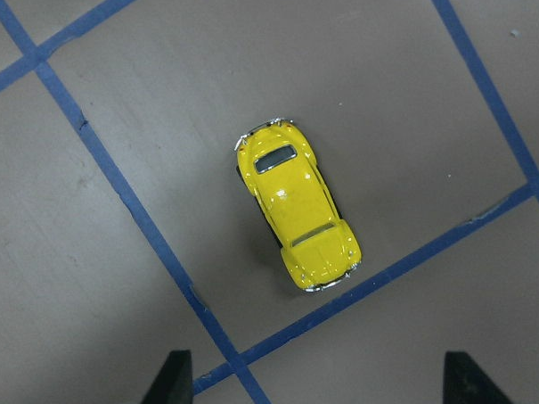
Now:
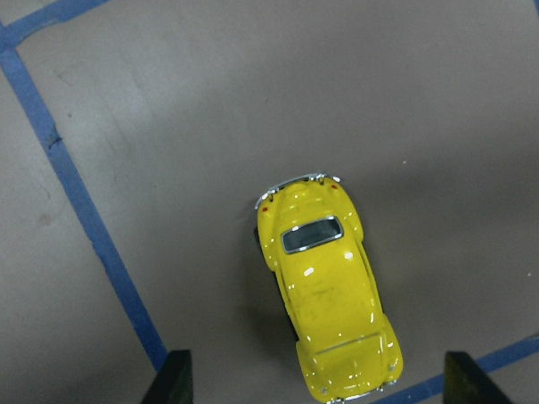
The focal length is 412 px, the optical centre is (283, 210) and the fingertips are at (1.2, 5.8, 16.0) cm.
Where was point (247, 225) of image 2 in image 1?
[231, 166]
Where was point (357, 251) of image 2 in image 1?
[309, 165]
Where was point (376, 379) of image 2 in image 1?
[341, 263]
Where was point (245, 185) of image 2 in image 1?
[226, 136]
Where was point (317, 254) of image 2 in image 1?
[280, 170]
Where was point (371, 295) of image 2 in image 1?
[323, 195]
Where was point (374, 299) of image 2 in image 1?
[327, 199]
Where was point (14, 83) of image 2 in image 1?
[49, 86]
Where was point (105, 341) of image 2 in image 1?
[139, 270]
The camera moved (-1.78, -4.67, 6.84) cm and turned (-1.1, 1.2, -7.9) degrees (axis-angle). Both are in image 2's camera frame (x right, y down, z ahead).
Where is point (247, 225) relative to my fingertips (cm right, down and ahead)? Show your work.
In image 1: (231, 166)
Lens distortion: small
With the camera's turn undone = (231, 166) rotated by (1.1, -1.2, 7.9) degrees = (229, 151)
Parallax in y = 151 - 225 = -74 px
Pixels from centre = 151 - 210 = -59 px
Depth = (focal length · move down - pixels from centre · move ahead) / parallax = (412 · (-4.67) - (-59) · 6.84) / (-74) = (-1924.04 - (-403.56)) / (-74) = -1520.48 / (-74) = 20.5 cm
Right of the camera = (x - centre x) · depth / focal length = (247 - 283) · 20.5 / 412 = -1.8 cm
Down from the camera = (y - centre y) · depth / focal length = (225 - 210) · 20.5 / 412 = 0.7 cm
From the fingertips = (right, down, depth) - fingertips = (-1.8, 0.7, 20.5) - (1.2, 5.8, 16.0) = (-3.0, -5.1, 4.5) cm
Would closing now pinch that exact spot? no
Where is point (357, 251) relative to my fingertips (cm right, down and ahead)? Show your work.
In image 1: (309, 165)
Lens distortion: small
With the camera's turn undone = (309, 165) rotated by (1.1, -1.2, 7.9) degrees = (307, 160)
Parallax in y = 160 - 251 = -91 px
Pixels from centre = 160 - 210 = -50 px
Depth = (focal length · move down - pixels from centre · move ahead) / parallax = (412 · (-4.67) - (-50) · 6.84) / (-91) = (-1924.04 - (-342)) / (-91) = -1582.04 / (-91) = 17.4 cm
Right of the camera = (x - centre x) · depth / focal length = (357 - 283) · 17.4 / 412 = 3.1 cm
Down from the camera = (y - centre y) · depth / focal length = (251 - 210) · 17.4 / 412 = 1.7 cm
From the fingertips = (right, down, depth) - fingertips = (3.1, 1.7, 17.4) - (1.2, 5.8, 16.0) = (1.9, -4.1, 1.4) cm
Would closing now pinch that exact spot? no
